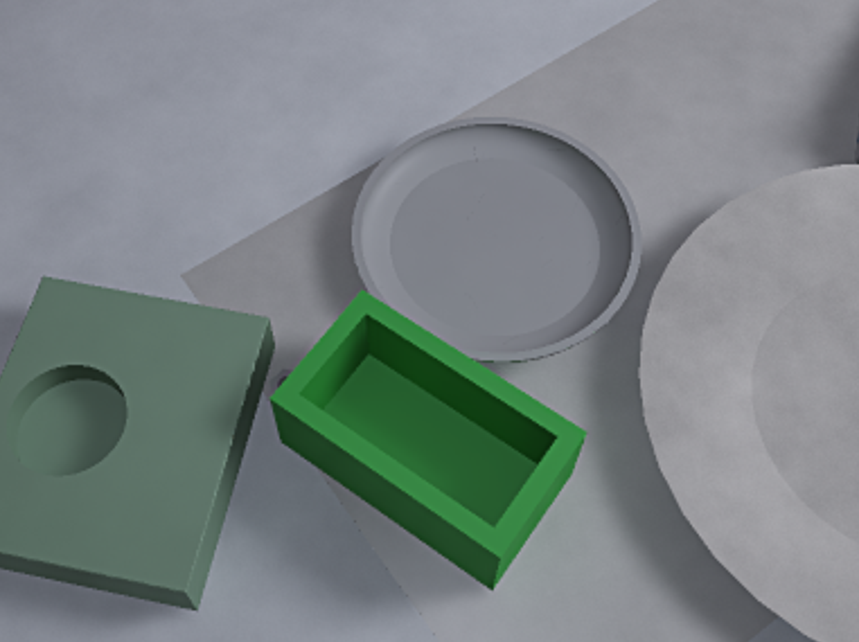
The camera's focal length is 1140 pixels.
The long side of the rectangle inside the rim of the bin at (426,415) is 4 inches.
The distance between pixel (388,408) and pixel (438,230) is 4 inches.
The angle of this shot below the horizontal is 62°.
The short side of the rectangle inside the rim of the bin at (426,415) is 2 inches.
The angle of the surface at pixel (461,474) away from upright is 90°.
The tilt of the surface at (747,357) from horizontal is 15°.
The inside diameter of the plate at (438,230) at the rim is 5 inches.
